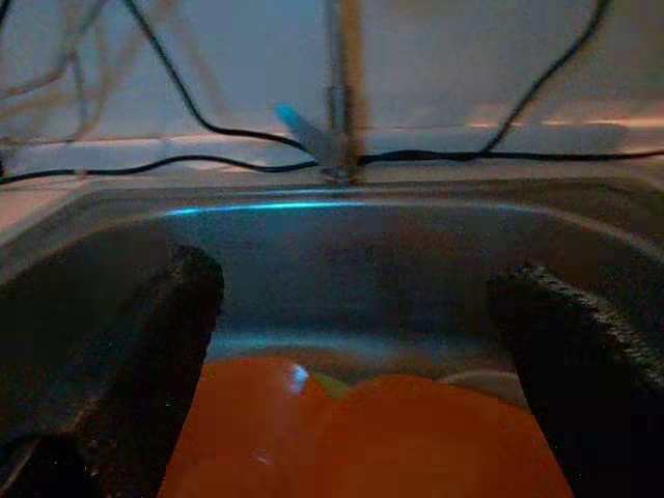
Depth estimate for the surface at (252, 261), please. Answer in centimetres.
39.4
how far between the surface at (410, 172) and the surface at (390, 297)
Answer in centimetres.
12.3
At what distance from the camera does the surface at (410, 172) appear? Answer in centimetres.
40.5
